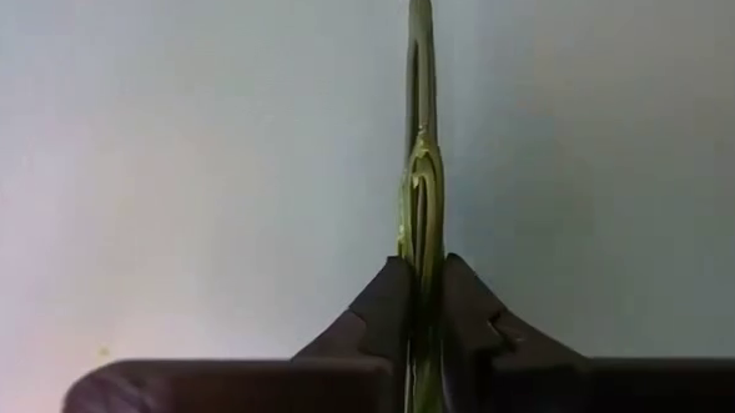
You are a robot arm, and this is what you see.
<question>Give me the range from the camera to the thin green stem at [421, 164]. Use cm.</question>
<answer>11.2 centimetres</answer>
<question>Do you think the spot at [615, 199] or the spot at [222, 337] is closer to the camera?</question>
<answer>The spot at [615, 199]</answer>
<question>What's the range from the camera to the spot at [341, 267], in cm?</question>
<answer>13.5 centimetres</answer>
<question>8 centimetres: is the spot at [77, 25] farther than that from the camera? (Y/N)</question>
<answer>Y</answer>
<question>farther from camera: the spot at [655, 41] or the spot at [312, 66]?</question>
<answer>The spot at [312, 66]</answer>
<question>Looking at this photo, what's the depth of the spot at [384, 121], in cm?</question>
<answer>12.5 centimetres</answer>
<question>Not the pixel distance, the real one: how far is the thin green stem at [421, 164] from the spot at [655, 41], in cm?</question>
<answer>6.7 centimetres</answer>
